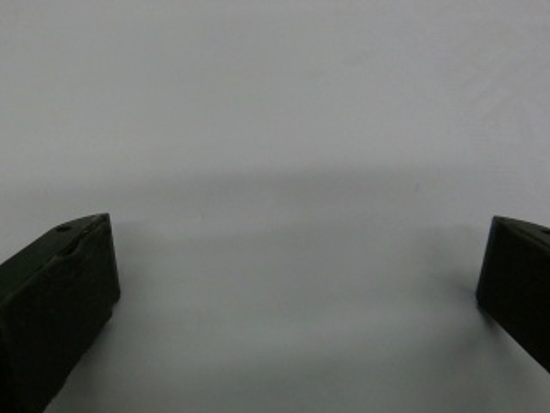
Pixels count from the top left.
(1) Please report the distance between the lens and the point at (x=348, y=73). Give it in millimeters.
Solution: around 142 millimeters
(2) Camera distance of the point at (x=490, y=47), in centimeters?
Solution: around 14.9 centimeters
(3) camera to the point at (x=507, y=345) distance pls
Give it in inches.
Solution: around 3.9 inches
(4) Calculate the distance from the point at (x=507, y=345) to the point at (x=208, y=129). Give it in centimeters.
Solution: around 10.9 centimeters
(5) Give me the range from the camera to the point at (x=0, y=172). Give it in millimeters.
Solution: around 120 millimeters
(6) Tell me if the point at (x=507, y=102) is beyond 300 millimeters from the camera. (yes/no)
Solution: no
